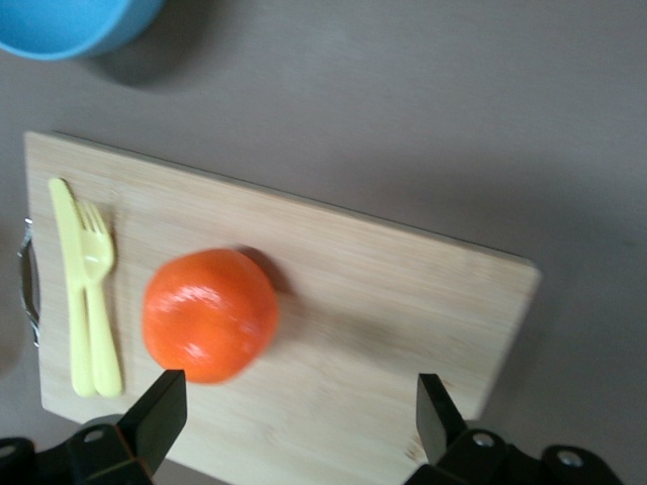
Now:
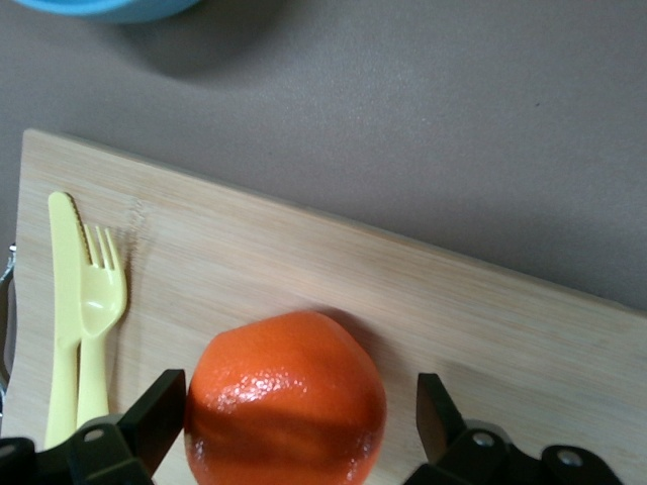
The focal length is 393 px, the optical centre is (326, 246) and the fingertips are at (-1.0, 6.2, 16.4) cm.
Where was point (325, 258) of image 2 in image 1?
[245, 216]
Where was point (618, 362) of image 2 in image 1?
[445, 278]
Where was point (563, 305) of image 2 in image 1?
[406, 241]
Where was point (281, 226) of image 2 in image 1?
[215, 195]
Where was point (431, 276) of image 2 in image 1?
[317, 225]
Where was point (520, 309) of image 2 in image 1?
[379, 246]
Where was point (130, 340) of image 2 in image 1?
[121, 283]
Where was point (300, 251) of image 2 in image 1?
[229, 212]
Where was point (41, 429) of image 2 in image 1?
[67, 353]
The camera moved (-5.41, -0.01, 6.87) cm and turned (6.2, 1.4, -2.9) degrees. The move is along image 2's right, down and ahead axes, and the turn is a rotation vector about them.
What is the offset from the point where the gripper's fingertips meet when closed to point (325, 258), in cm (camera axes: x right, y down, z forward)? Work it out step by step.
In image 1: (245, 216)
Lens distortion: small
Without the rotation = (245, 216) rotated by (-6.2, -1.4, 2.9) degrees = (236, 254)
Parallax in x = 236 - 325 = -89 px
Pixels from centre = 236 - 326 = -90 px
Depth = (focal length * move right - pixels from centre * move ahead) / parallax = (393 * (-5.41) - (-90) * 6.87) / (-89) = (-2126.13 - (-618.3)) / (-89) = -1507.83 / (-89) = 16.9 cm
Right of the camera = (x - centre x) * depth / focal length = (325 - 326) * 16.9 / 393 = 0.0 cm
Down from the camera = (y - centre y) * depth / focal length = (258 - 246) * 16.9 / 393 = 0.5 cm
From the fingertips = (right, down, depth) - fingertips = (0.0, 0.5, 16.9) - (-1.0, 6.2, 16.4) = (1.0, -5.7, 0.5) cm
Between the fingers? no
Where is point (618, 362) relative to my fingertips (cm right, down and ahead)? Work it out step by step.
In image 1: (445, 278)
Lens distortion: small
Without the rotation = (445, 278) rotated by (-6.2, -1.4, 2.9) degrees = (433, 327)
Parallax in x = 433 - 618 = -185 px
Pixels from centre = 433 - 326 = 107 px
Depth = (focal length * move right - pixels from centre * move ahead) / parallax = (393 * (-5.41) - 107 * 6.87) / (-185) = (-2126.13 - 735.09) / (-185) = -2861.22 / (-185) = 15.5 cm
Right of the camera = (x - centre x) * depth / focal length = (618 - 326) * 15.5 / 393 = 11.5 cm
Down from the camera = (y - centre y) * depth / focal length = (362 - 246) * 15.5 / 393 = 4.6 cm
From the fingertips = (right, down, depth) - fingertips = (11.5, 4.6, 15.5) - (-1.0, 6.2, 16.4) = (12.5, -1.6, -0.9) cm
Between the fingers? no
